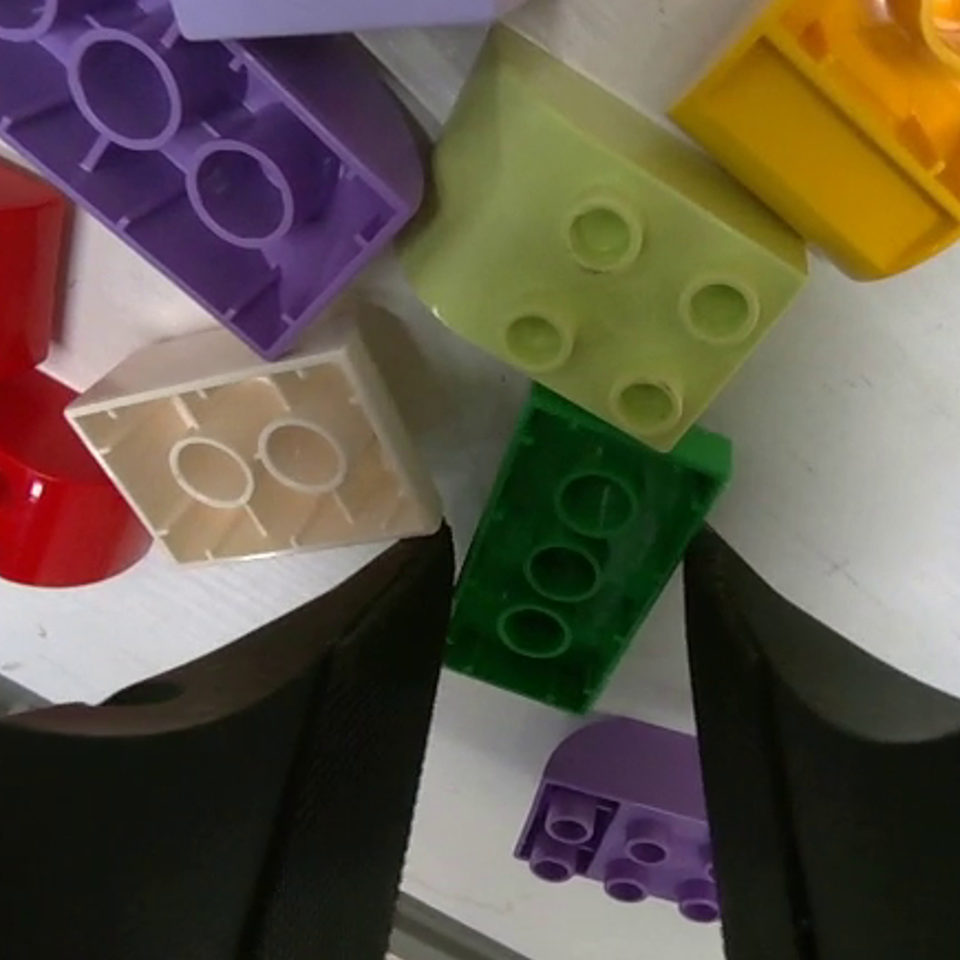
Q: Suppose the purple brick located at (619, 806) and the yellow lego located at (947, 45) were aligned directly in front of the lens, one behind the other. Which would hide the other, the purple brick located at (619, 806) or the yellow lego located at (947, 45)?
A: The yellow lego.
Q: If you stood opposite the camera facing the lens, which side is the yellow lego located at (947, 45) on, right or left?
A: Left.
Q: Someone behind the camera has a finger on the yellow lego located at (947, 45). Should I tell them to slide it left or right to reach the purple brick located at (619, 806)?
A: Left.
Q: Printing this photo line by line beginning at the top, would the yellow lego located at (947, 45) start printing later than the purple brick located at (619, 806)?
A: No.
